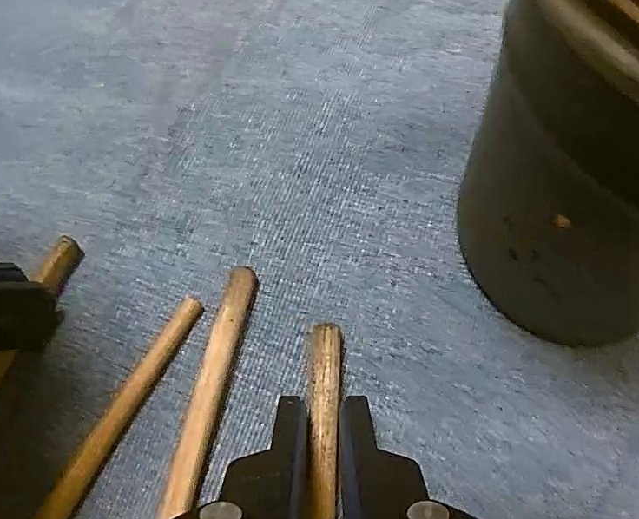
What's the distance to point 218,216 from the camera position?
6.0 inches.
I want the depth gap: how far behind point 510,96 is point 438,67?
3.1 inches.
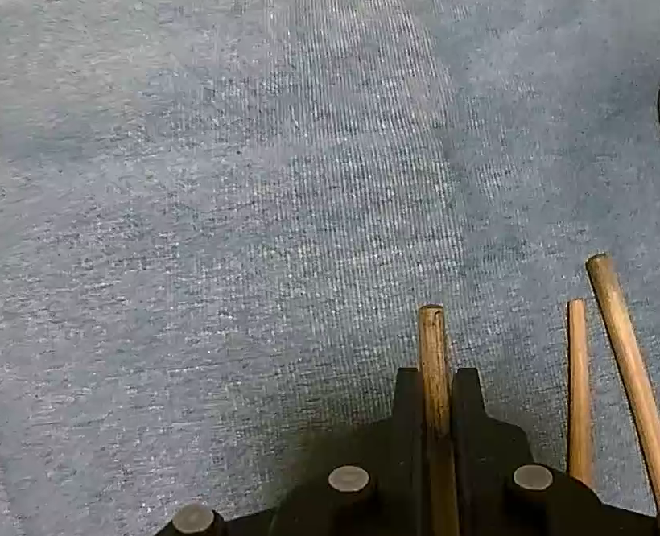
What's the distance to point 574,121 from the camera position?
5.9 inches.
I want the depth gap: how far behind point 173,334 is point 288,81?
0.8 inches.
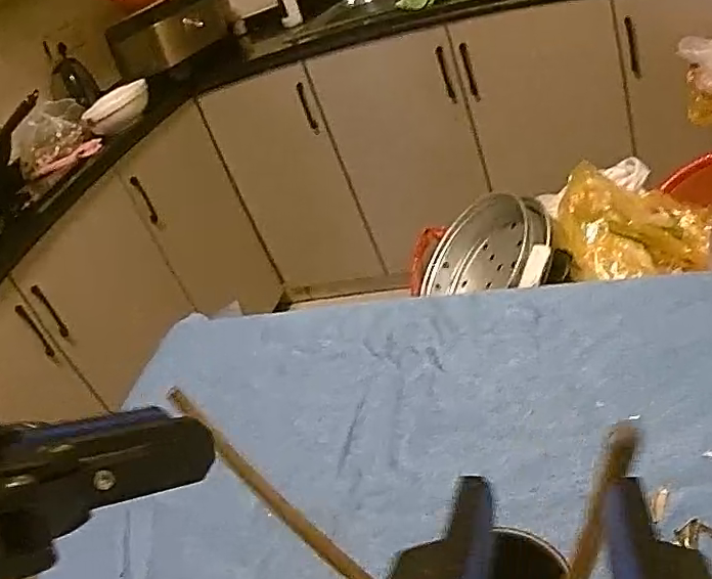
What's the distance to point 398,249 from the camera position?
68.5 inches.
